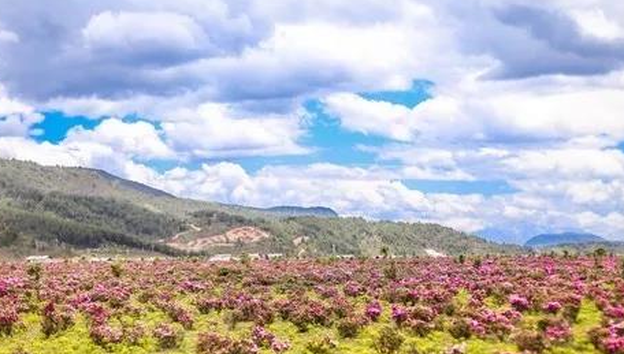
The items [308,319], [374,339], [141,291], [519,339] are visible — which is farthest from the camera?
[141,291]

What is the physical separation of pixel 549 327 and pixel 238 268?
4463 cm

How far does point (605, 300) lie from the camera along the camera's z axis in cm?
3832

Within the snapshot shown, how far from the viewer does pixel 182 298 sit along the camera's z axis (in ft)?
174

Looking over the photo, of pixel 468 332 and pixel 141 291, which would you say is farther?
pixel 141 291

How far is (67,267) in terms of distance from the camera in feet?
255

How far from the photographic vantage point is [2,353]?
3400 centimetres

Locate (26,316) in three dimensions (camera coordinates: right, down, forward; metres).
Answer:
(-16.72, 8.22, 44.03)

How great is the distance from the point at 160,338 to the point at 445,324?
13815mm

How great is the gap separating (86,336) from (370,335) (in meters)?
14.5

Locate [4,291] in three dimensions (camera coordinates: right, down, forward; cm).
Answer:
(-2089, 786, 5122)

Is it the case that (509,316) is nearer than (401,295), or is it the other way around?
(509,316)

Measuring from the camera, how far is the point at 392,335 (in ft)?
102

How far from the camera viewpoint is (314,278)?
6173cm

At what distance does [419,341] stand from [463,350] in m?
5.69

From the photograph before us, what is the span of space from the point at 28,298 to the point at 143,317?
10274 mm

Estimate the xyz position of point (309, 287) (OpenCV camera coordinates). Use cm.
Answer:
(-14, 852, 5618)

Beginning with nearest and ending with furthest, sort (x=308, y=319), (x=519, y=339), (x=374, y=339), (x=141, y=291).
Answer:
1. (x=519, y=339)
2. (x=374, y=339)
3. (x=308, y=319)
4. (x=141, y=291)

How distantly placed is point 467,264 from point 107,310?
37630 millimetres

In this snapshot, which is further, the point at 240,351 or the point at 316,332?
the point at 316,332

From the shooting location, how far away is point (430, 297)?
44.0 m

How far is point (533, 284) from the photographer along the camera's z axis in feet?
151

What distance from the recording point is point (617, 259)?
68.1 m
